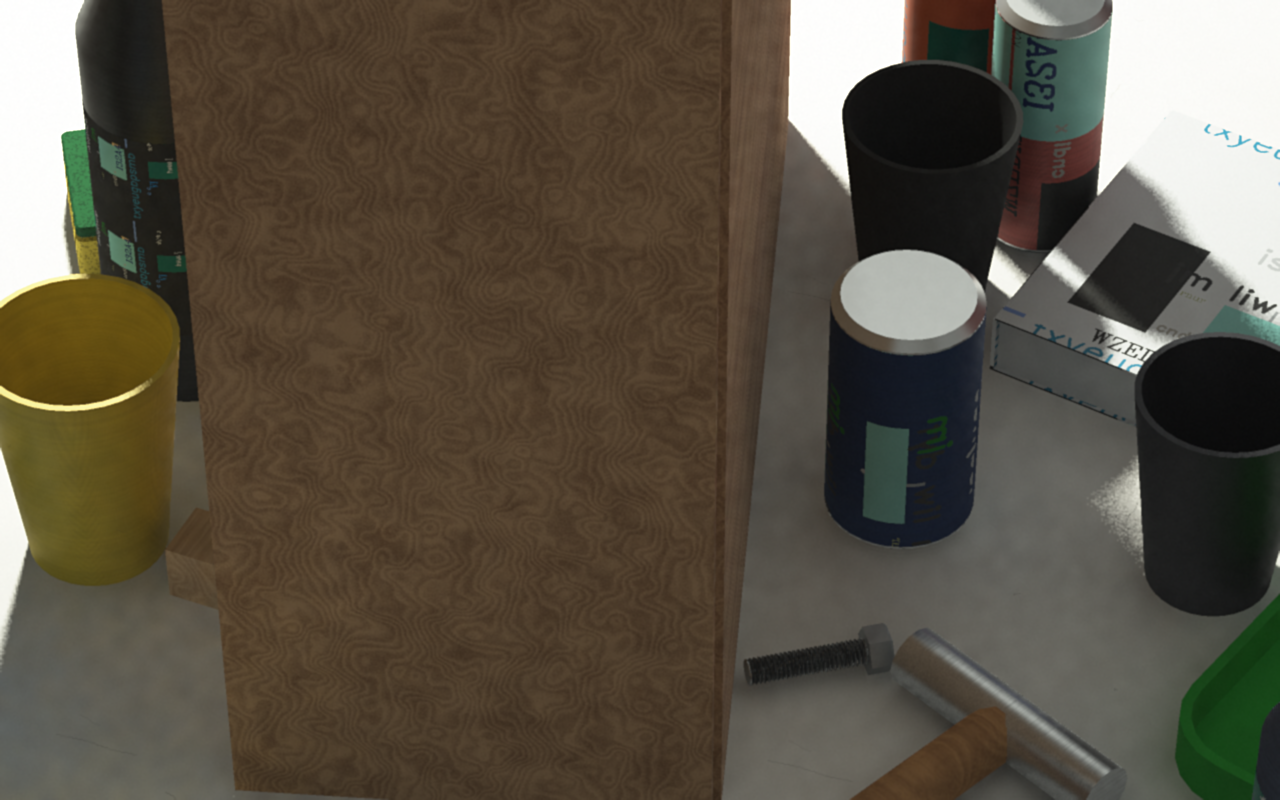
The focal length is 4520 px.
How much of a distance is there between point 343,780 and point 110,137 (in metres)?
0.305

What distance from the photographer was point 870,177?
2021 mm

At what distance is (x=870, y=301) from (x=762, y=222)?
6.9cm

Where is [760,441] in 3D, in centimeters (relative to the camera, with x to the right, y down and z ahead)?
(5.4, 1.9, 202.4)

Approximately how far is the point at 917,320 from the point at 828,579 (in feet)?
0.429

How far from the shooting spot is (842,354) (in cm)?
191.2

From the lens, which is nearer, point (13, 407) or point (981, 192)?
point (13, 407)

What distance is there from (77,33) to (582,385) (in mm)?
359

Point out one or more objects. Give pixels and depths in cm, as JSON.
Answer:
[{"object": "book", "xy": [1151, 268], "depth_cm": 206.3}]

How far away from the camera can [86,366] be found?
1.959 m

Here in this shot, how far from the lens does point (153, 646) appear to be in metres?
1.930

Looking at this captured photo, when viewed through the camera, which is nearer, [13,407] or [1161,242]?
[13,407]

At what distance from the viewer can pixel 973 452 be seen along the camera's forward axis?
6.417 feet

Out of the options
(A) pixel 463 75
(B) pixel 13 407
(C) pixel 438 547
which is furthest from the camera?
(B) pixel 13 407

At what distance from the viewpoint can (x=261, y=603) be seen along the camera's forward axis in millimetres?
1793

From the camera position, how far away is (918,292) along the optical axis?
1913mm

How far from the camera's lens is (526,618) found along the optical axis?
5.859 ft

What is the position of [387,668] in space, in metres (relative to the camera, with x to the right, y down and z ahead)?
(-0.101, 0.108, 1.812)
